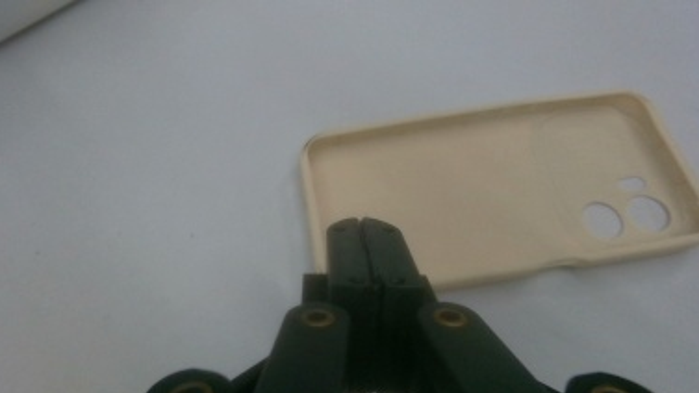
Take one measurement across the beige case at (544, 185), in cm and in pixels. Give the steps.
Physical size: about 16.7 cm
Endpoints: (311, 223), (682, 164)
Size in the image = sqrt((682 - 311)^2 + (223 - 164)^2) = 376 px
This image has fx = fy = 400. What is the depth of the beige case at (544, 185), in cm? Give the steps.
Distance from the camera = focal length * physical size / size in the image = 400 * 16.7 / 376 = 17.8 cm
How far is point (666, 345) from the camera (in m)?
0.155
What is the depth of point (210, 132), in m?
0.206
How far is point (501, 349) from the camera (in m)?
0.062
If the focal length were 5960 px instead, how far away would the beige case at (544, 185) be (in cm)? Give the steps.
Distance from the camera = focal length * physical size / size in the image = 5960 * 16.7 / 376 = 264.7 cm
